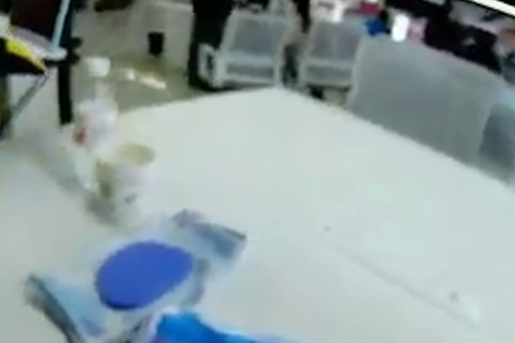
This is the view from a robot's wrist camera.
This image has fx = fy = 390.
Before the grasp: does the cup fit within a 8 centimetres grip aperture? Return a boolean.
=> True
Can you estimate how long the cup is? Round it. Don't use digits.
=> Ten centimetres.
